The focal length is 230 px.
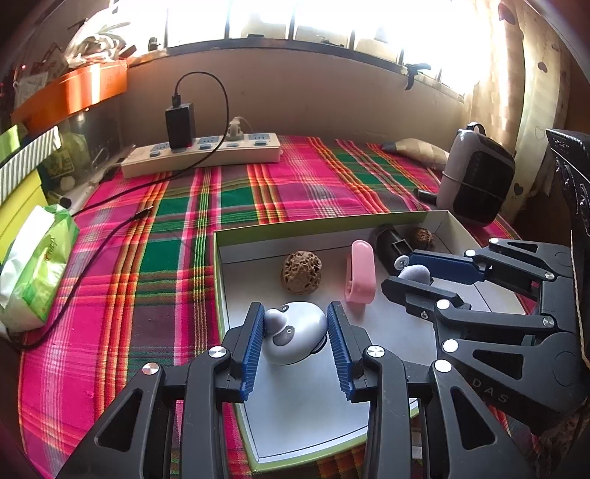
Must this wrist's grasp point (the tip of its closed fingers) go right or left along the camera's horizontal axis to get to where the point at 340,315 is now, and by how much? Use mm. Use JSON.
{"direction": "right", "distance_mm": 22}

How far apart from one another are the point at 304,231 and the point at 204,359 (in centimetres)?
12.4

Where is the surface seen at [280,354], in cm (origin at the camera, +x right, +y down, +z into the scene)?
(-0.7, 5.2, 10.5)

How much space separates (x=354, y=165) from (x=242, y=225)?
0.237 metres

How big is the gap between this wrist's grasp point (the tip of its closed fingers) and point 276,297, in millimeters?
31

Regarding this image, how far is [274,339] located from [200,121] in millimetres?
489

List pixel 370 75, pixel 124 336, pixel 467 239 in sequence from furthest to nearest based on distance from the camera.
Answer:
pixel 370 75 > pixel 467 239 > pixel 124 336

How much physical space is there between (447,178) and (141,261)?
362 mm

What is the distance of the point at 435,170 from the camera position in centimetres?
40.7

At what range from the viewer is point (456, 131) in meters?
0.504

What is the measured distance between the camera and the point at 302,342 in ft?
0.348

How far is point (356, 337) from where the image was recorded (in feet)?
0.287

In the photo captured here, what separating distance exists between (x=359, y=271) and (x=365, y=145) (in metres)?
0.403

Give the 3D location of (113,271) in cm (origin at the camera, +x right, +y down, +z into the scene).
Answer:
(-16.2, 1.8, 15.5)

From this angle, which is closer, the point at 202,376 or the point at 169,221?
the point at 202,376

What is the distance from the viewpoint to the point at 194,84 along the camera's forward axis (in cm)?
35.3

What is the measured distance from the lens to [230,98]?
39.6 cm

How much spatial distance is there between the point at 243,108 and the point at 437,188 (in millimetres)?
427

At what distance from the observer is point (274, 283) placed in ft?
0.548

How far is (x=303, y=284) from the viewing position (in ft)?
0.480

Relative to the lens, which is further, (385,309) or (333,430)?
(385,309)

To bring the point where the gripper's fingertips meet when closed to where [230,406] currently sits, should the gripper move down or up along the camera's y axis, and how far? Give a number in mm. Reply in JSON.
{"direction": "down", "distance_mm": 54}

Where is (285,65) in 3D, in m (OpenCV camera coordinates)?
(-0.021, -0.397, 0.365)

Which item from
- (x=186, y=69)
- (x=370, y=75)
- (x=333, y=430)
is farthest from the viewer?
(x=370, y=75)

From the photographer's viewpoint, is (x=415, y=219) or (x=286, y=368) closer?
(x=286, y=368)

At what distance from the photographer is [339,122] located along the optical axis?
476 mm

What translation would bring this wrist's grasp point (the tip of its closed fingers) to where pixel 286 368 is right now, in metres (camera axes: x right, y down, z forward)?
(-0.005, 0.036, -0.006)
